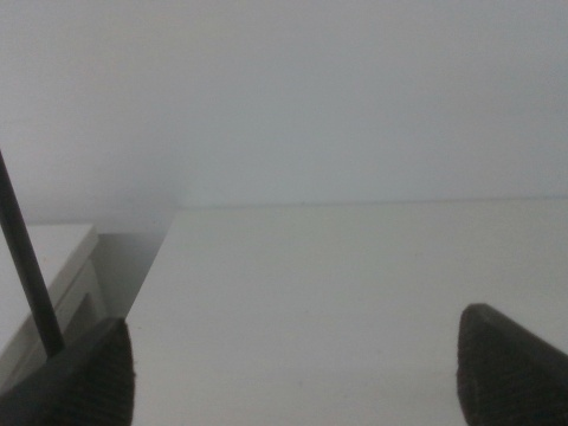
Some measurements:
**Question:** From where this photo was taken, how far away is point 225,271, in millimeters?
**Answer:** roughly 564mm

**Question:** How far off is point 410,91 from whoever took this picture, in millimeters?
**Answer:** roughly 599mm

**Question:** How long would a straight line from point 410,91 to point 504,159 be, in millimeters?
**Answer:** roughly 143mm

